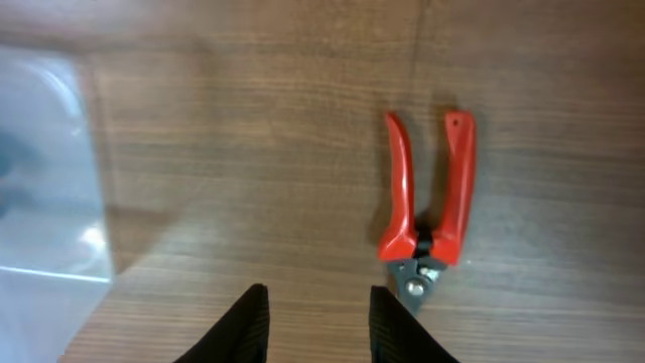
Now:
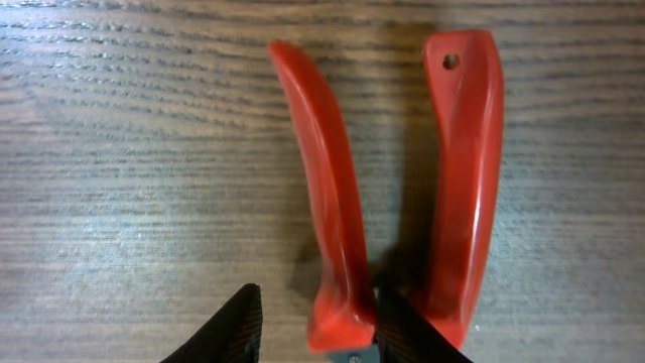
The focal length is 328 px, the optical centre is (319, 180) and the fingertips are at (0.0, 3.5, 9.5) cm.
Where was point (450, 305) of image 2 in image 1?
[452, 233]
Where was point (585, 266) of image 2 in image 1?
[527, 227]
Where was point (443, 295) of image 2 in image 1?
[449, 229]
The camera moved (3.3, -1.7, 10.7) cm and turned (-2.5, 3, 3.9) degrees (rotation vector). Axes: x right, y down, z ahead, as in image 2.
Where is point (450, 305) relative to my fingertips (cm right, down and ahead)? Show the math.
In image 1: (452, 233)
Lens distortion: small
With the camera's turn undone = (452, 233) rotated by (2.5, -3, -3.9) degrees = (434, 209)
Shift in y = 209 - 305 = -96 px
Pixels from centre = 209 - 180 = 29 px
Depth = (focal length · move down - pixels from centre · move ahead) / shift = (328 · (-1.7) - 29 · 10.7) / (-96) = (-557.6 - 310.3) / (-96) = -867.9 / (-96) = 9.0 cm
Right of the camera = (x - centre x) · depth / focal length = (450 - 319) · 9.0 / 328 = 3.6 cm
Down from the camera = (y - centre y) · depth / focal length = (305 - 180) · 9.0 / 328 = 3.4 cm
Offset = (right, down, depth) - fingertips = (3.6, 3.4, 9.0) - (0.0, 3.5, 9.5) = (3.6, -0.1, -0.5) cm
Between the fingers? maybe
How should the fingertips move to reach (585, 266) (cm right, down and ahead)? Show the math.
In image 1: (527, 227)
Lens distortion: small
With the camera's turn undone = (527, 227) rotated by (2.5, -3, -3.9) degrees = (505, 198)
Shift in x = 505 - 585 = -80 px
Pixels from centre = 505 - 319 = 186 px
Depth = (focal length · move right - pixels from centre · move ahead) / shift = (328 · 3.3 - 186 · 10.7) / (-80) = (1082.4 - 1990.2) / (-80) = -907.8 / (-80) = 11.3 cm
Right of the camera ≈ 9.3 cm
Down from the camera ≈ 3.0 cm
Offset = (right, down, depth) - fingertips = (9.3, 3.0, 11.3) - (0.0, 3.5, 9.5) = (9.3, -0.5, 1.8) cm
Between the fingers? no
